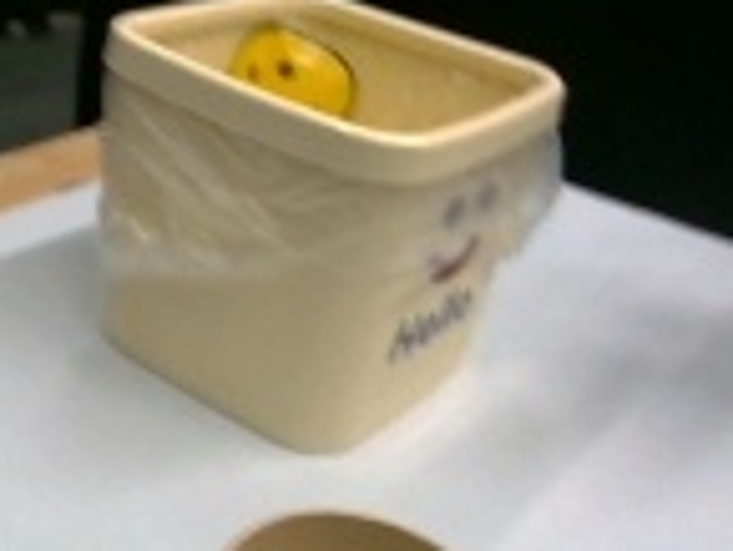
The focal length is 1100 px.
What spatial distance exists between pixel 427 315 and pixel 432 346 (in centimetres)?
3.0

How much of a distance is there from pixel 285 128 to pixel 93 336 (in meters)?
0.169

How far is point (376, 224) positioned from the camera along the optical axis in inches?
16.44

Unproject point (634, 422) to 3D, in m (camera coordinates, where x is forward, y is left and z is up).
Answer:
(0.548, -0.122, -0.069)

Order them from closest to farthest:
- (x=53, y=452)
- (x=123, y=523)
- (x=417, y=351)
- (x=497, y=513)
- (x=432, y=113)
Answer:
(x=123, y=523), (x=53, y=452), (x=497, y=513), (x=417, y=351), (x=432, y=113)

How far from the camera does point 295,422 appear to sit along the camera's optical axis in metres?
0.466

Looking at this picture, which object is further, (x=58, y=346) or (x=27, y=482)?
(x=58, y=346)

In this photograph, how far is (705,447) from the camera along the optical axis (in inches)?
21.23

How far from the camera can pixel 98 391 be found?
479mm

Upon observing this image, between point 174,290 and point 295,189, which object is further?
point 174,290

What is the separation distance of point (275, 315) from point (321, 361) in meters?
0.026

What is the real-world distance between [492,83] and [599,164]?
932 mm

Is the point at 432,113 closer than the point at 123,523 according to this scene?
No

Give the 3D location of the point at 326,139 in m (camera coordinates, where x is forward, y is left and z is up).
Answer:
(0.402, 0.016, 0.049)

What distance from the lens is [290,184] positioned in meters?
0.416

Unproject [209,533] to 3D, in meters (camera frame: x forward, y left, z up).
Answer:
(0.413, 0.060, -0.098)

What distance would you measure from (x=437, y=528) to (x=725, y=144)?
3.289 ft

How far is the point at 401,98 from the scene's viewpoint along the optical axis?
554 mm

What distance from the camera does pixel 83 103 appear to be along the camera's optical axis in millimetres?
2142

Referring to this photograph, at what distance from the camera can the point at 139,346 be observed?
50.2 cm

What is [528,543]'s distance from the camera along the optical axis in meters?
0.449

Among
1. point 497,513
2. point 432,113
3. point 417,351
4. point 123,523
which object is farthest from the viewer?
point 432,113

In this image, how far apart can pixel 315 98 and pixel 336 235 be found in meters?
0.164
